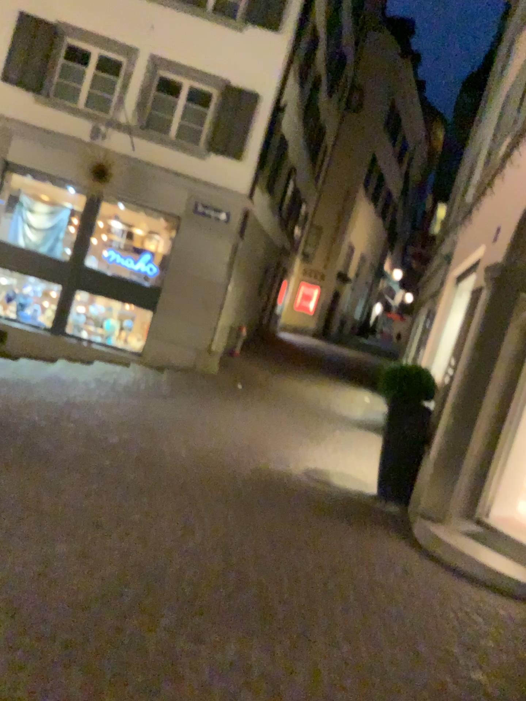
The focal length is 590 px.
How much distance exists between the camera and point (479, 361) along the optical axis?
16.1 ft

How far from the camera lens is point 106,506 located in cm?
385

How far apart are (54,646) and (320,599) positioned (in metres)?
1.52

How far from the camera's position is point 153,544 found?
11.1 ft

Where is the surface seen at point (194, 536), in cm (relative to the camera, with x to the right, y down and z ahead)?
(-42, 122, 369)

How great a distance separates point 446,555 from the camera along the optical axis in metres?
4.50

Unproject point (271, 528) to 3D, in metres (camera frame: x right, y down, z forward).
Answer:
(0.07, 1.33, 4.22)

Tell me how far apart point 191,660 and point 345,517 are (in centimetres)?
284

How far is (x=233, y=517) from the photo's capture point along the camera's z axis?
4.26m

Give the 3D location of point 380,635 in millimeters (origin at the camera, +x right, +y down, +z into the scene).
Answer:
(587, 1446, 2910)

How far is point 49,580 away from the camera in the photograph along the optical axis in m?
2.66

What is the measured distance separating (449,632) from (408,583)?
2.12 ft

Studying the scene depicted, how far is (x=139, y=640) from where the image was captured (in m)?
2.34

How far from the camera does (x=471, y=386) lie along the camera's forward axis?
196 inches

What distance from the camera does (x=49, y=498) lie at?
3.76 m
